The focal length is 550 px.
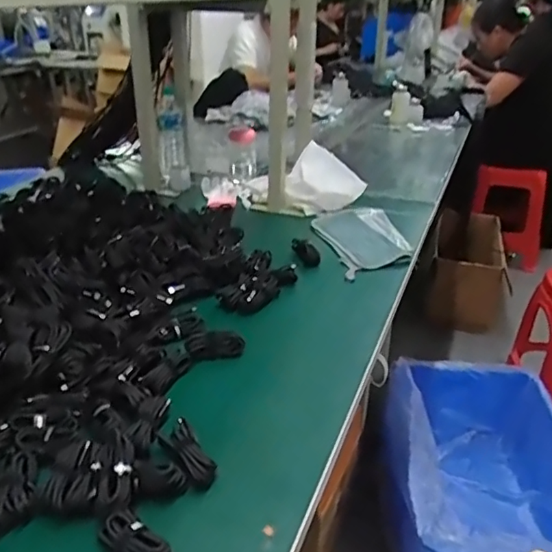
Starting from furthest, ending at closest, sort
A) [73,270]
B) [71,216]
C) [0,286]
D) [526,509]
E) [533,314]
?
[533,314]
[526,509]
[71,216]
[73,270]
[0,286]

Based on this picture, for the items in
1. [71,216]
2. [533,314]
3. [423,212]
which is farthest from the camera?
[533,314]

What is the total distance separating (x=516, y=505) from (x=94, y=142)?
1499 millimetres

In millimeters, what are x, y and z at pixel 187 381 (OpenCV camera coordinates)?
(-112, 133, 688)

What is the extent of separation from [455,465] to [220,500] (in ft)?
3.937

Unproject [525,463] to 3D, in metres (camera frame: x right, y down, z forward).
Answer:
(0.690, 0.519, 1.508)

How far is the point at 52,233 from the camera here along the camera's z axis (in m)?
0.856

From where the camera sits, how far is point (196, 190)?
4.512 ft

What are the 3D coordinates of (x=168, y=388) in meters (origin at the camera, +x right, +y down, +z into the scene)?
(-0.134, 0.141, 0.681)

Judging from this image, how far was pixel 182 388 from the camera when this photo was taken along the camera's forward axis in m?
0.671

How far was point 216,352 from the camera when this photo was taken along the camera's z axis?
0.748 m

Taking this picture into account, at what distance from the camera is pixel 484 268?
2144mm

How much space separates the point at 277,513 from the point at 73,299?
39.2cm

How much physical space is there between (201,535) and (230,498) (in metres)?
0.049

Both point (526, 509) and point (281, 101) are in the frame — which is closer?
point (281, 101)

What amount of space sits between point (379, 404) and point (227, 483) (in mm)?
912

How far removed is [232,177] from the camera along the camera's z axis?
1.407 meters

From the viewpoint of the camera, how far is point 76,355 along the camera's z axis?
68.0cm

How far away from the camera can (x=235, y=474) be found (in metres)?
0.574

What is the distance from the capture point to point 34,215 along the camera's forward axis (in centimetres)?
86.6

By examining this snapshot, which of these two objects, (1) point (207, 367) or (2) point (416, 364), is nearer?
(1) point (207, 367)

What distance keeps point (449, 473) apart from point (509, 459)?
17.9 cm

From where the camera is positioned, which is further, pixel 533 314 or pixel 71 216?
pixel 533 314
